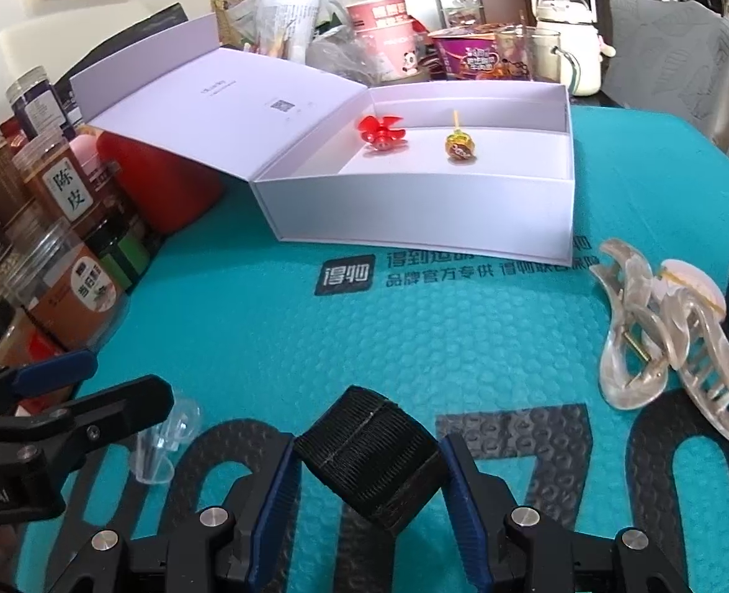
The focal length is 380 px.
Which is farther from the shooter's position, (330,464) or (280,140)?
(280,140)

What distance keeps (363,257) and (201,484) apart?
6.99 inches

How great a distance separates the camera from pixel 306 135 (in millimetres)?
322

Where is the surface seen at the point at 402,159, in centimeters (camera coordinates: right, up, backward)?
(3.6, 13.5, -35.8)

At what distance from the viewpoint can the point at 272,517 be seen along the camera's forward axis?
7.8 centimetres

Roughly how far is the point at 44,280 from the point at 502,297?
34.4 cm

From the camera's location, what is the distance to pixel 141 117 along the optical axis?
30.1cm

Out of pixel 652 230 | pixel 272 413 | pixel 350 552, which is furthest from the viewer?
pixel 652 230

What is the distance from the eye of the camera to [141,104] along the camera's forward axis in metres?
0.313

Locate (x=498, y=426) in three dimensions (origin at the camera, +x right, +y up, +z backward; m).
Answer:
(0.059, -0.056, -0.153)

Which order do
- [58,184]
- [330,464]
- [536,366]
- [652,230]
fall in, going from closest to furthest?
[330,464], [536,366], [652,230], [58,184]

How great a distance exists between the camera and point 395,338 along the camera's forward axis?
0.204 meters

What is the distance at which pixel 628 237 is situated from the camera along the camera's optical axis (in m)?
0.214

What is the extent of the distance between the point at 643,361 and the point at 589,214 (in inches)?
5.75

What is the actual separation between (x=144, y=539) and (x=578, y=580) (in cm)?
9.7

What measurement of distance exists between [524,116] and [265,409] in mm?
368

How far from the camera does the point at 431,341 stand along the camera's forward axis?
0.647 feet

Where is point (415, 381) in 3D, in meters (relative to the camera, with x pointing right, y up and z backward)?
(0.025, -0.041, -0.182)

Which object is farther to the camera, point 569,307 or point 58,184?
point 58,184

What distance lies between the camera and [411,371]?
0.615 ft

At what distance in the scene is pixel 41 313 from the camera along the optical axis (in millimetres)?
243

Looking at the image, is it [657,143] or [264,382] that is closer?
[264,382]

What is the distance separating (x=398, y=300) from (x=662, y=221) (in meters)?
0.208
